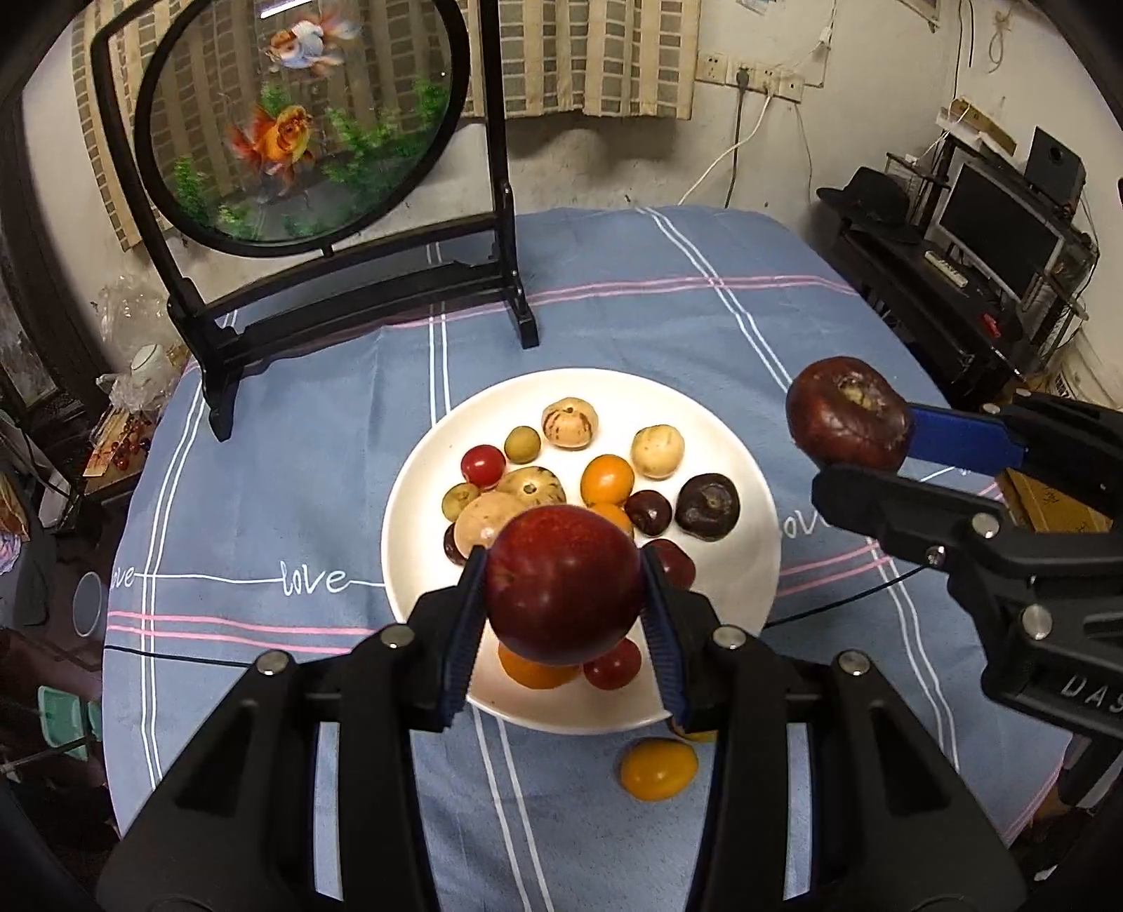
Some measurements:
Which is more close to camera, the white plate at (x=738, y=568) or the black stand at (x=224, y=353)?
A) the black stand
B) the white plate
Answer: B
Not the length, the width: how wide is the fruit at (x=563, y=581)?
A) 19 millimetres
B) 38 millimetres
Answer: B
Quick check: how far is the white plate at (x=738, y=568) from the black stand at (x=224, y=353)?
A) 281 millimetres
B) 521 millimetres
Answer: B
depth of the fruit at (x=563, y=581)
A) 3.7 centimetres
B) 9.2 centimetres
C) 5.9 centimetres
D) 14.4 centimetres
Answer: B
